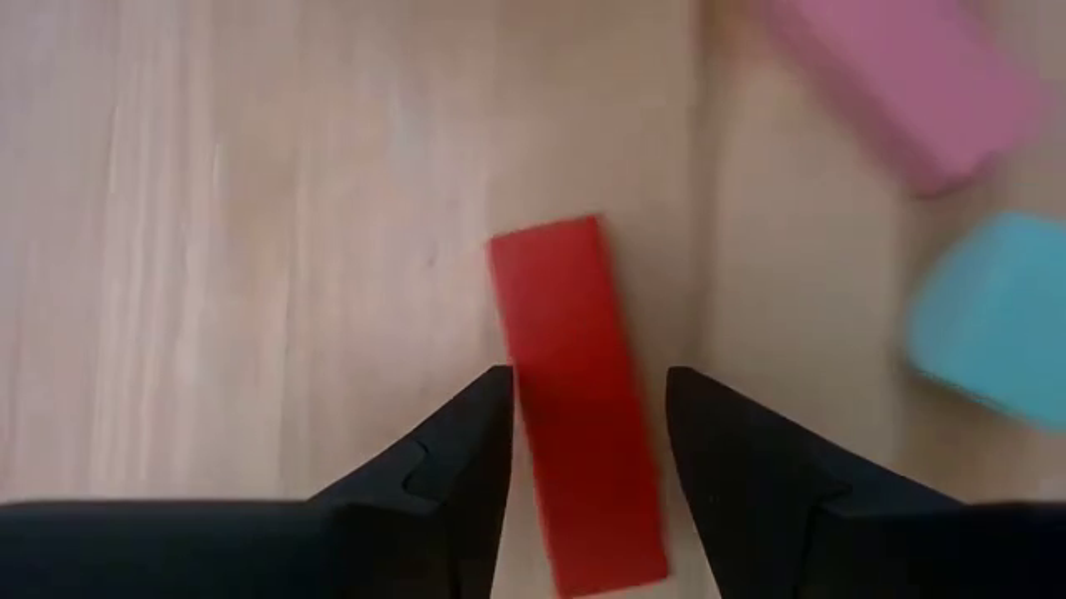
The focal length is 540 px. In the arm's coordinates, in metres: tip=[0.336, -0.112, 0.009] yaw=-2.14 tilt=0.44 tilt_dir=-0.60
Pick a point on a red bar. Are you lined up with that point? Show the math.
Red bar: at (578, 396)
Spot straight below the gripper: (587, 399)
Offset right in the image ≈ -0.002 m
Offset up in the image ≈ 0.000 m
Image right, in the arm's axes = (cos(yaw), sin(yaw)) = (cos(-2.14), sin(-2.14)) = (-0.539, -0.842)
Image up, in the arm's axes = (-sin(yaw), cos(yaw)) = (0.842, -0.539)
Move = offset right × image right + offset up × image up = -0.002 × (-0.539, -0.842) + 0.000 × (0.842, -0.539) = (0.001, 0.002) m
Target = tip + move = (0.336, -0.112) + (0.001, 0.002) = (0.337, -0.110) m
Distance to move = √(0.001² + 0.002²) = 0.002 m
Lined up (within 0.02 m)? 0.002 < 0.02, so yes
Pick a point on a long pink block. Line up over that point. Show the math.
Long pink block: at (908, 67)
Spot straight below the gripper: (587, 399)
Offset right in the image ≈ 0.067 m
Offset up in the image ≈ 0.068 m
Image right, in the arm's axes = (cos(yaw), sin(yaw)) = (cos(-2.14), sin(-2.14)) = (-0.539, -0.842)
Image up, in the arm's axes = (-sin(yaw), cos(yaw)) = (0.842, -0.539)
Move = offset right × image right + offset up × image up = 0.067 × (-0.539, -0.842) + 0.068 × (0.842, -0.539) = (0.021, -0.093) m
Target = tip + move = (0.336, -0.112) + (0.021, -0.093) = (0.357, -0.205) m
Distance to move = √(0.021² + (-0.093)²) = 0.095 m
Already lined up (within 0.02 m)? 0.095 ≥ 0.02, so no
